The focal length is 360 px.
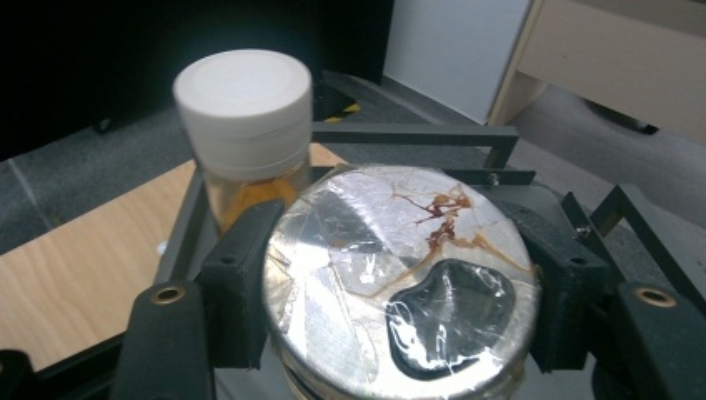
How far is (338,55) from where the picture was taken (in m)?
1.77

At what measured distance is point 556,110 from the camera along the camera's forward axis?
1779mm

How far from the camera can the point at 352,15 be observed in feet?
5.35

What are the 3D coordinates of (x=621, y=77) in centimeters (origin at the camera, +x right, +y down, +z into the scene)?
(88.9, -40.8, 117.9)

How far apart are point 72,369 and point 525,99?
1.95 meters

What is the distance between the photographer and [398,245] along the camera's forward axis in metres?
0.06

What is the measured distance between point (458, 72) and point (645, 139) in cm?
92.2

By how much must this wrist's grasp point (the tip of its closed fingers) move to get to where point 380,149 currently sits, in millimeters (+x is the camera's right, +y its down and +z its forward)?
(116, -234, 1448)

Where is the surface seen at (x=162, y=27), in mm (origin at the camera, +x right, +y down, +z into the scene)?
(-735, -677, 1397)

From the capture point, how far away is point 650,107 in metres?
1.16

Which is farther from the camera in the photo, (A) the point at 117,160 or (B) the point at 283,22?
(B) the point at 283,22

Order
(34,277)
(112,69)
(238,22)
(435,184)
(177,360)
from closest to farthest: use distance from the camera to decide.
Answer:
(177,360), (435,184), (34,277), (112,69), (238,22)

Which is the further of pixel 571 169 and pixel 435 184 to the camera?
pixel 571 169

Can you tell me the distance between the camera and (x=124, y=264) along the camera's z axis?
386 millimetres

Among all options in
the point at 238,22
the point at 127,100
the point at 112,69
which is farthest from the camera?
the point at 238,22

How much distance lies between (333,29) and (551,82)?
96.2 cm

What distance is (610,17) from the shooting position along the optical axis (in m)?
1.13

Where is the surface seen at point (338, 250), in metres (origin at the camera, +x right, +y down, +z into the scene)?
(-0.002, 0.009, 0.065)

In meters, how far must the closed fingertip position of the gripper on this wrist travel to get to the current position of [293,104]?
0.07

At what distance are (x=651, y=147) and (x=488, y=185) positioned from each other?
1807mm

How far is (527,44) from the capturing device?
1.35 meters

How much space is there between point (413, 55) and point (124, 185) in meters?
1.36

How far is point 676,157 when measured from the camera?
5.124 ft

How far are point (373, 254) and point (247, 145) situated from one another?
0.322 feet

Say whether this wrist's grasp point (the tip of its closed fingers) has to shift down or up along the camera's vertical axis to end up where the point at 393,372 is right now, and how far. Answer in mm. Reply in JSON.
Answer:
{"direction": "down", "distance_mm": 16}

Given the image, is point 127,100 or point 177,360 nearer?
point 177,360

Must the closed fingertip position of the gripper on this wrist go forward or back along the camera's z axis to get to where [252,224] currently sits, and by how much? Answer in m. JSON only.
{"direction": "back", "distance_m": 0.030}
